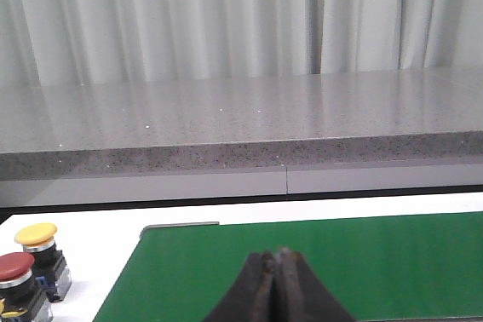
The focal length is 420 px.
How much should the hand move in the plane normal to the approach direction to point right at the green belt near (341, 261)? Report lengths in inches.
The in-plane displacement from the gripper axis to the green belt near (341, 261) amounts to 2.4 in to the right and 4.4 in down.

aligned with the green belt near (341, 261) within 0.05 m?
No

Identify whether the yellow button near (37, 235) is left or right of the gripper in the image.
From what I can see, left.

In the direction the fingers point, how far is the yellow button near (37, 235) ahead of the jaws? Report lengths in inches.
10.8 in from the fingertips.

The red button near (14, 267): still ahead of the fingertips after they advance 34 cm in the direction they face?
No

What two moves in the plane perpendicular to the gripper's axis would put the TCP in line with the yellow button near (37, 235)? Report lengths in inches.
Shift 8.8 in to the left and 4.6 in down.

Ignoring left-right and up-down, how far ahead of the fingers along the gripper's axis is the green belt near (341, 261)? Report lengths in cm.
Approx. 20.9 cm.

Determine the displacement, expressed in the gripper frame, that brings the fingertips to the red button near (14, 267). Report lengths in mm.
The fingertips will meet the red button near (14, 267) after a gripper-frame move of 214 mm to the left, 118 mm down and 216 mm forward.

